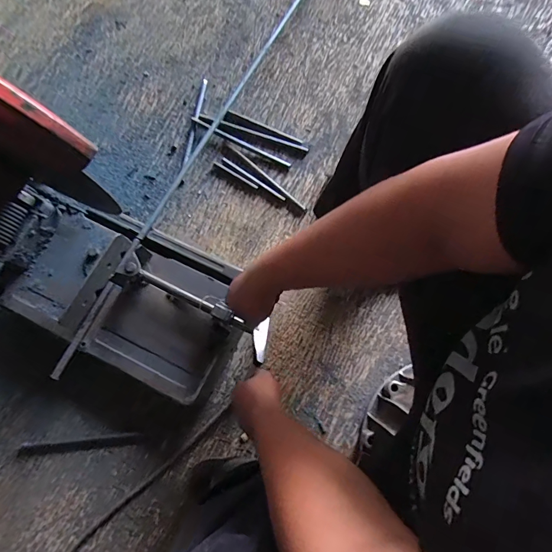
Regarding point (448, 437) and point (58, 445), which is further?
point (58, 445)

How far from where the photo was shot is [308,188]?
78.6 centimetres

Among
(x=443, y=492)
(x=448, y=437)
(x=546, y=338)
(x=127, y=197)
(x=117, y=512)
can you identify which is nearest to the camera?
(x=546, y=338)

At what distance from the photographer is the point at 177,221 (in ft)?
2.555

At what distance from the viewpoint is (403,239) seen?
298 millimetres

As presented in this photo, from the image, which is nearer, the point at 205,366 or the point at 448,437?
the point at 448,437

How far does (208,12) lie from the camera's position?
0.912m

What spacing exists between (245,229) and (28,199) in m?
0.386

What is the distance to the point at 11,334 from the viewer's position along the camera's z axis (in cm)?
71.1

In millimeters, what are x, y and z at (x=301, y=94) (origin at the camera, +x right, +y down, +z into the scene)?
(58, -410, 845)

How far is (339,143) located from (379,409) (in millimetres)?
546

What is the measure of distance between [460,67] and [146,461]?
0.719 m

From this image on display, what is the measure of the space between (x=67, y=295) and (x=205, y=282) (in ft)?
0.824

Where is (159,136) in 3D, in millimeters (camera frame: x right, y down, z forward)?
(-259, -310, 828)

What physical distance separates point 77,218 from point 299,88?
1.810 feet

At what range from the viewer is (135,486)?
0.649 m

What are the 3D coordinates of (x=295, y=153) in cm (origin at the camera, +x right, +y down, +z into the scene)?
(4.1, -26.3, 80.6)

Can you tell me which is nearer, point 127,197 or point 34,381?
point 34,381

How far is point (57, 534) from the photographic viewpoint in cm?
62.5

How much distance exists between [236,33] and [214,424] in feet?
2.864

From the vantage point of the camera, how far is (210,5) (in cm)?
92.0

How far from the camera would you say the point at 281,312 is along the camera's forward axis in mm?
724

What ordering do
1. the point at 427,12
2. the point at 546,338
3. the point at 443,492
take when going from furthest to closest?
the point at 427,12 → the point at 443,492 → the point at 546,338
